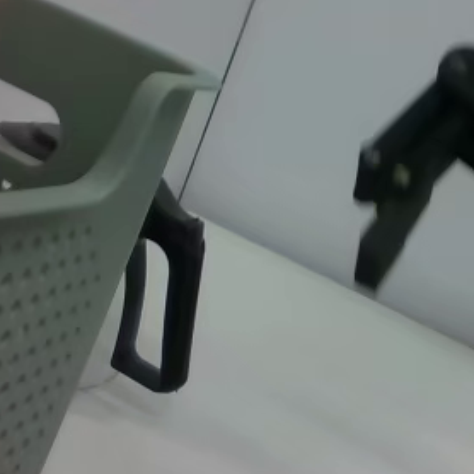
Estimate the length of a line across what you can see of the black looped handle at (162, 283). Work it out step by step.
Actual size ≈ 10.0 cm
Edge pixels: (147, 387), (175, 198)
Apparent size = sqrt((175 - 147)^2 + (387 - 198)^2) = 191 px
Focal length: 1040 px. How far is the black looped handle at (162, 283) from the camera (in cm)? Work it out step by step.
Depth = focal length * actual size / apparent size = 1040 * 10.0 / 191 = 54.5 cm
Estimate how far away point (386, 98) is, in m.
0.946
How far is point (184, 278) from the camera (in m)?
0.517
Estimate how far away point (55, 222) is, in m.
0.300
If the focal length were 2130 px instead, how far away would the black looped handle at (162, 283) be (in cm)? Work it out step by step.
Depth = focal length * actual size / apparent size = 2130 * 10.0 / 191 = 111.5 cm
